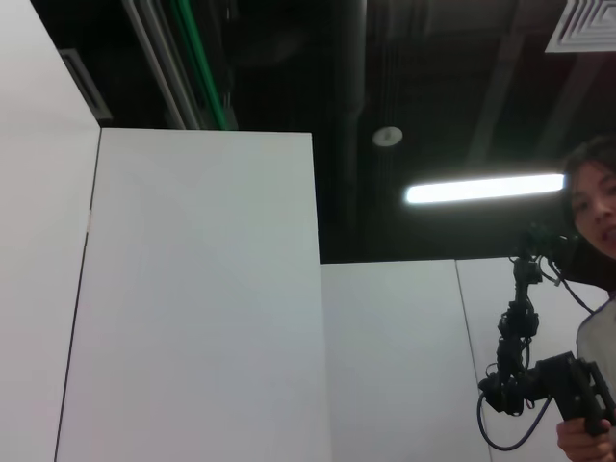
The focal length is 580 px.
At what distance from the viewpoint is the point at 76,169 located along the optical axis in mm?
858

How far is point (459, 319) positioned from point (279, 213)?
829mm

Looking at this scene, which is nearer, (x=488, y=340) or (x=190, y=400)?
(x=190, y=400)

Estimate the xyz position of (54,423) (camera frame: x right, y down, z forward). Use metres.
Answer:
(-0.312, 0.239, 0.747)

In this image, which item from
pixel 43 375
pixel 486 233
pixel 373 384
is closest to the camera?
pixel 43 375

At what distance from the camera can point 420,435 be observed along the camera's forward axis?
1408 mm

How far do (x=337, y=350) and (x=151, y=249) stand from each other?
0.742 meters

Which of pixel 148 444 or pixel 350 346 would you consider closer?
pixel 148 444

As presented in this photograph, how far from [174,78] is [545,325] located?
128.2 cm

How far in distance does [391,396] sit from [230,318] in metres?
0.736

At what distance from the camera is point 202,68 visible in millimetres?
1851

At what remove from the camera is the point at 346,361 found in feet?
4.860

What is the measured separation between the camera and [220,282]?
870 millimetres

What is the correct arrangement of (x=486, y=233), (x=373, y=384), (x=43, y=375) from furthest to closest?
(x=486, y=233) > (x=373, y=384) > (x=43, y=375)

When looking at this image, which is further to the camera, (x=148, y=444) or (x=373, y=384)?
(x=373, y=384)

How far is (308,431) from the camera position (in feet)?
2.610

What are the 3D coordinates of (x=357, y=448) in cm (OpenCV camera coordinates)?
(13.1, 50.4, 138.4)

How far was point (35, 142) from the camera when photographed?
73.9 cm

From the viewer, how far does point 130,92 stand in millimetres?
1918

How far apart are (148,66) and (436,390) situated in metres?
1.273

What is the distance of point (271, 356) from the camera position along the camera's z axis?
2.729 ft

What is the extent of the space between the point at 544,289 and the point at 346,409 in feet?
2.141

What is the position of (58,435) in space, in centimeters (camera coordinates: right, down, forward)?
(-31.2, 25.9, 75.9)
